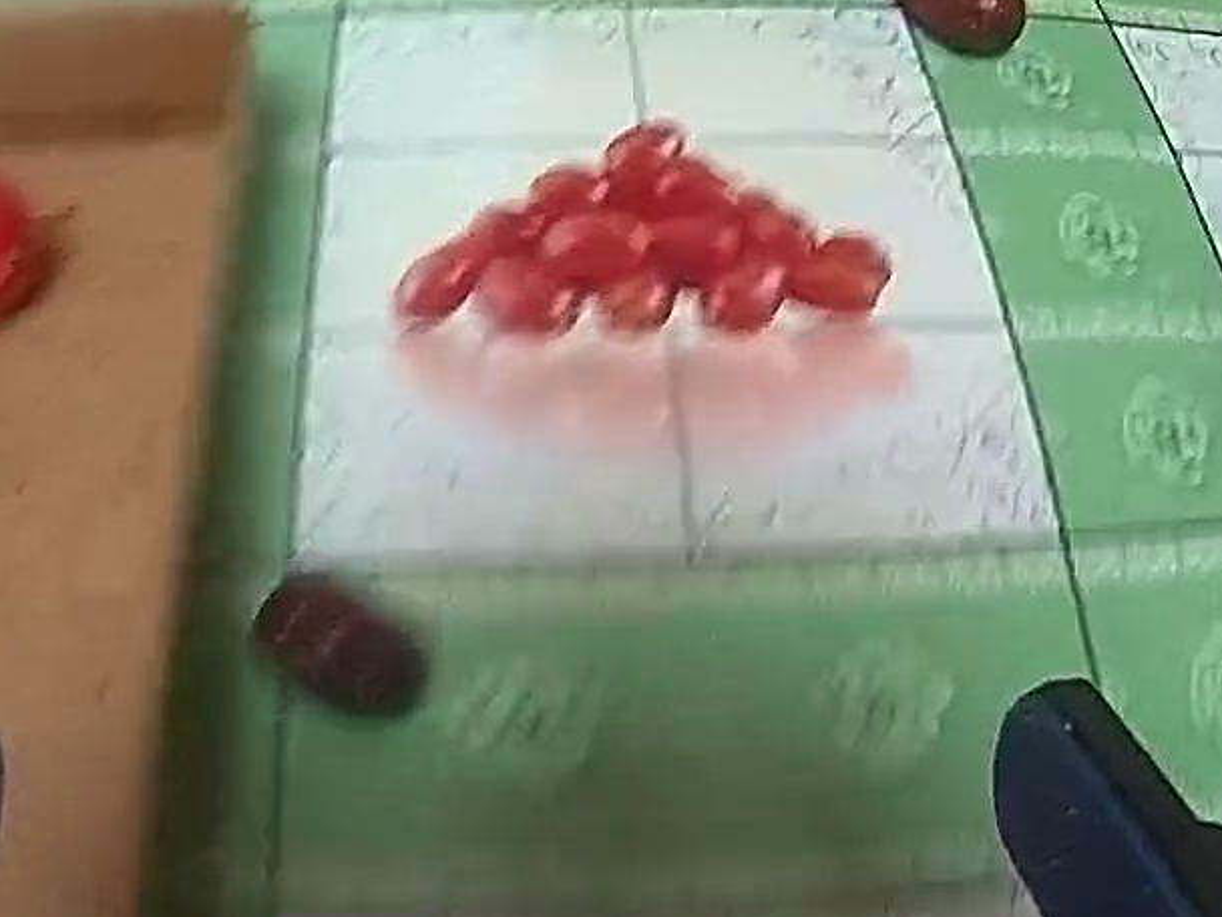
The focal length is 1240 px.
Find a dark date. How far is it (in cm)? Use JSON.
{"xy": [334, 646], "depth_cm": 18.1}
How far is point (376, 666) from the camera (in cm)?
18.1
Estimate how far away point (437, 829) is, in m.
0.175
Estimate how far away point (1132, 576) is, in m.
0.194
